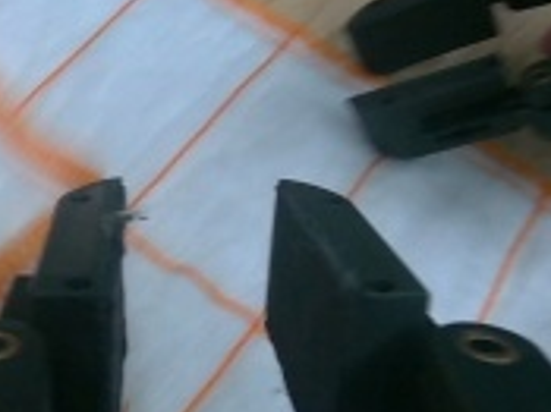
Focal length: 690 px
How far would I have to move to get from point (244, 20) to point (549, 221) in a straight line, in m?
Approximately 0.11 metres.

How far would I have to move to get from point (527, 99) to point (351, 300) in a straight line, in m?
Approximately 0.12 metres.

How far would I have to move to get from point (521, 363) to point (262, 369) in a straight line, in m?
Approximately 0.10 metres.

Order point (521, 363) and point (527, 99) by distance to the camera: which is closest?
Going with point (521, 363).

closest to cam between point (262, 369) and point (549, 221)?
Point (262, 369) sits closer.

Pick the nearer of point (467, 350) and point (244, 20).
Point (467, 350) is closer to the camera.

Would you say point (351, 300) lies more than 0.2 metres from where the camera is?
no

